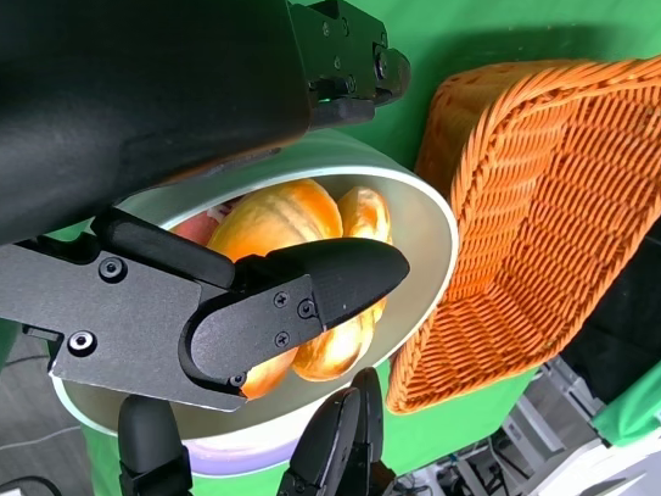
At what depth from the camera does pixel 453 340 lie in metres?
0.435

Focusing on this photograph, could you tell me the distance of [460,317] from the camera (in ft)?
1.470

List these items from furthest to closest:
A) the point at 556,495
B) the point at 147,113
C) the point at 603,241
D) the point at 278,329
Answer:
the point at 556,495, the point at 603,241, the point at 278,329, the point at 147,113

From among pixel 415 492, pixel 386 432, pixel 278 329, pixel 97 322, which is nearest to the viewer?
pixel 97 322

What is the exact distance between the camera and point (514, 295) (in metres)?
0.454

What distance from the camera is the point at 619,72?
23.1 cm

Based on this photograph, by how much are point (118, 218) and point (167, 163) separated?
2.7 cm

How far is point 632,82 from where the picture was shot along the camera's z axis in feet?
0.774

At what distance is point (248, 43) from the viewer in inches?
3.46

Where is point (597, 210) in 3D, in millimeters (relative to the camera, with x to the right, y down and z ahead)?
(205, -29, 370)

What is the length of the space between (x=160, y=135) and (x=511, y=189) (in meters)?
0.352

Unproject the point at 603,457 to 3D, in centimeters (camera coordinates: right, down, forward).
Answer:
(69.0, 52.9, 118.7)

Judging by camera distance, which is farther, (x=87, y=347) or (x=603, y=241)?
(x=603, y=241)

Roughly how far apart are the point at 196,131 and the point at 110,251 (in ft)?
0.113

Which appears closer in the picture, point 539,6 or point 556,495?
point 539,6

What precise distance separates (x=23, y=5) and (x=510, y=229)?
0.408 meters

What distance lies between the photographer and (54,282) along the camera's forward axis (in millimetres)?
89

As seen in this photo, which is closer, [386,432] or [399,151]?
[399,151]

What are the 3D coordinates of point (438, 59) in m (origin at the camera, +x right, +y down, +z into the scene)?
(0.065, -0.113, 0.290)

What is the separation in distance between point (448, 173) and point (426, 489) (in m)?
2.929

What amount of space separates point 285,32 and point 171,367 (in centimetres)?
7.7

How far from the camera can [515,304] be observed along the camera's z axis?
45.2 centimetres

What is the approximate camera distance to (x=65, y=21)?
65 mm
